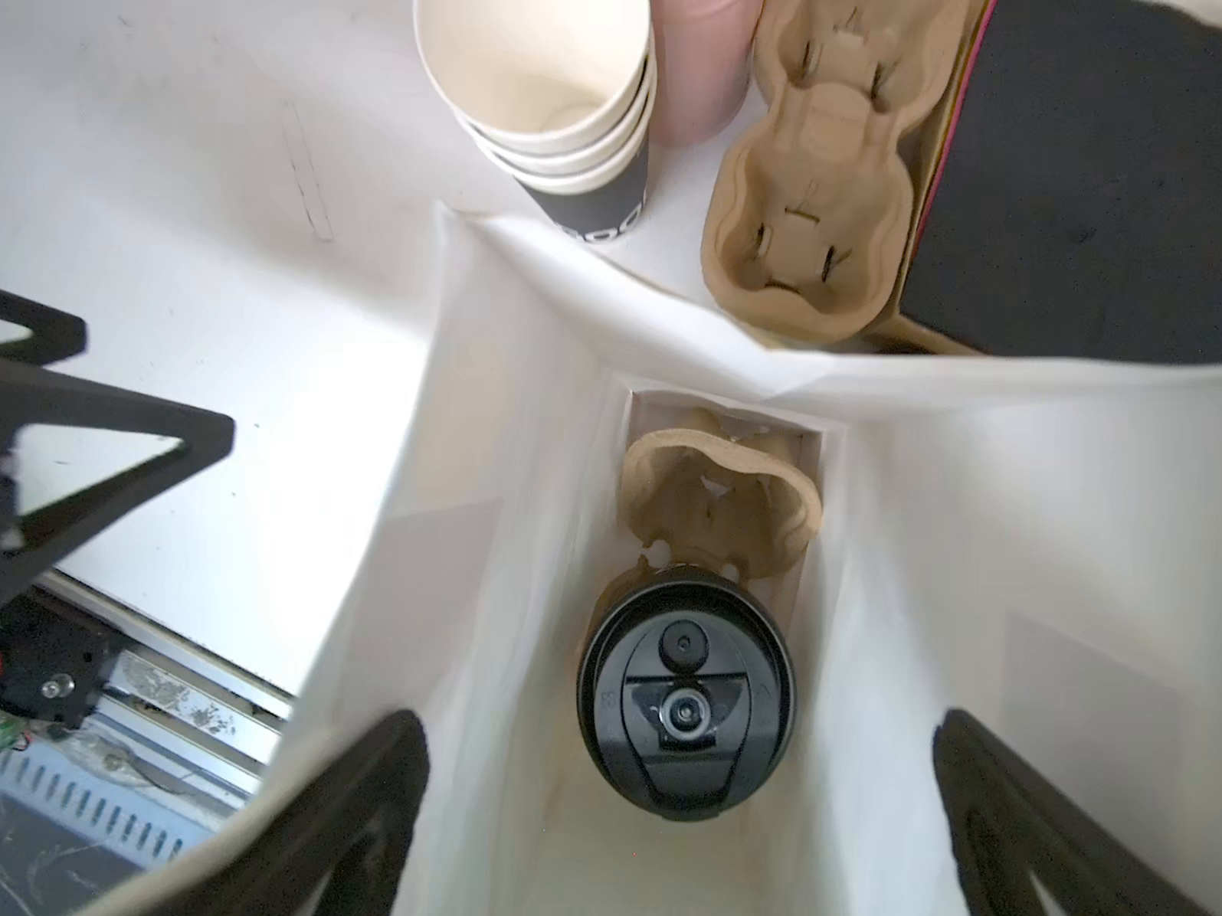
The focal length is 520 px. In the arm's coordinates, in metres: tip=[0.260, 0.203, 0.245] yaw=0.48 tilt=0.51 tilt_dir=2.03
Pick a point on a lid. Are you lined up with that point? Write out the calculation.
Lid: at (687, 700)
Spot straight below the gripper: (673, 622)
Error right in the image ~ 0.005 m
Error up in the image ~ -0.024 m
Image right, in the arm's axes = (cos(yaw), sin(yaw)) = (cos(0.48), sin(0.48)) = (0.887, 0.462)
Image up, in the arm's axes = (-sin(yaw), cos(yaw)) = (-0.462, 0.887)
Move = error right * image right + error up * image up = 0.005 * (0.887, 0.462) + (-0.024) * (-0.462, 0.887) = (0.016, -0.019) m
New position = tip + move = (0.260, 0.203) + (0.016, -0.019) = (0.276, 0.184) m
Length of the move = sqrt(0.016**2 + (-0.019)**2) = 0.025 m
Lined up (within 0.02 m)? 0.025 >= 0.02, so no
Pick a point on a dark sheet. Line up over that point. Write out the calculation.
Dark sheet: at (1120, 182)
Spot straight below the gripper: (673, 622)
Error right in the image ~ 0.245 m
Error up in the image ~ 0.200 m
Image right, in the arm's axes = (cos(yaw), sin(yaw)) = (cos(0.48), sin(0.48)) = (0.887, 0.462)
Image up, in the arm's axes = (-sin(yaw), cos(yaw)) = (-0.462, 0.887)
Move = error right * image right + error up * image up = 0.245 * (0.887, 0.462) + 0.200 * (-0.462, 0.887) = (0.125, 0.291) m
New position = tip + move = (0.260, 0.203) + (0.125, 0.291) = (0.385, 0.494) m
Length of the move = sqrt(0.125**2 + 0.291**2) = 0.317 m
Lined up to begin with (within 0.02 m)? 0.317 >= 0.02, so no
